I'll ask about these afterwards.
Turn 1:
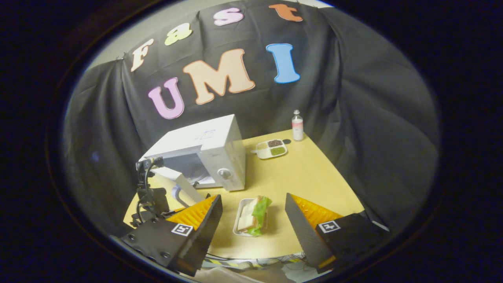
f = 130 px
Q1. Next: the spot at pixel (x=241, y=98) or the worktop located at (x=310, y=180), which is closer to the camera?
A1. The worktop located at (x=310, y=180)

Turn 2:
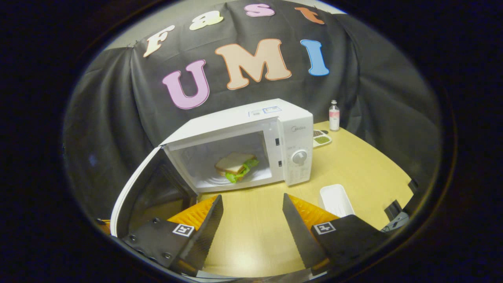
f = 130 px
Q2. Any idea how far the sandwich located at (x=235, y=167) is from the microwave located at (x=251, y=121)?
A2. 19.8 cm

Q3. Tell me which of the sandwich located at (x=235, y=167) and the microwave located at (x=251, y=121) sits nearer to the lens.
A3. The microwave

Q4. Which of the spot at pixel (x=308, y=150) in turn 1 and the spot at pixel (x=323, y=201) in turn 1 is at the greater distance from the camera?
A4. The spot at pixel (x=308, y=150) in turn 1

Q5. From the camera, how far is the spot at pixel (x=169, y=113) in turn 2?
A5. 68.1 cm

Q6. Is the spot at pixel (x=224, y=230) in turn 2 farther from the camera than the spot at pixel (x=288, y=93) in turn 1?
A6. No

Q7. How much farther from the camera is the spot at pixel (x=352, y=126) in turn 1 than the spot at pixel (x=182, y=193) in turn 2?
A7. 31.3 cm

